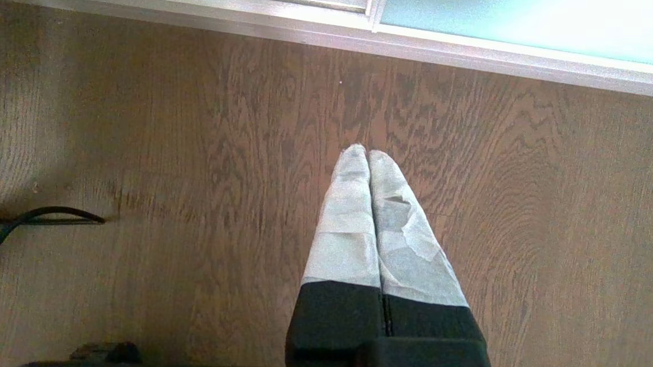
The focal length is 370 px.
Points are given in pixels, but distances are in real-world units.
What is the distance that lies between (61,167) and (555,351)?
788 millimetres

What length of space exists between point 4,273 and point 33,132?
21.6 centimetres

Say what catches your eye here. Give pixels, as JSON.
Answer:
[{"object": "black cable", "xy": [31, 218]}]

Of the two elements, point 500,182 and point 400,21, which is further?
point 500,182

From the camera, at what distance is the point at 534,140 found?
523 mm

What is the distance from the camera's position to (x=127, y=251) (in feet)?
1.800

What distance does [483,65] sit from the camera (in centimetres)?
49.7

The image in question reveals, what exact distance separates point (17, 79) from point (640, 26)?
2.514 feet

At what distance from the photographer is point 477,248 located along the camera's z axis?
1.773ft

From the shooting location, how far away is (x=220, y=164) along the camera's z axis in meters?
0.535

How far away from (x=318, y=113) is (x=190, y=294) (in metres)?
0.327

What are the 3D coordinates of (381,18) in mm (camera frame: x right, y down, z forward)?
(63, -187, 417)

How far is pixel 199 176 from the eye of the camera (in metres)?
0.537

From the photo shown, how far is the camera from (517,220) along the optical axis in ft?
1.758

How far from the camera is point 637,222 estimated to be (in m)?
0.538

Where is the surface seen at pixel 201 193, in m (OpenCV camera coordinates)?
(-0.180, 0.015, 0.539)
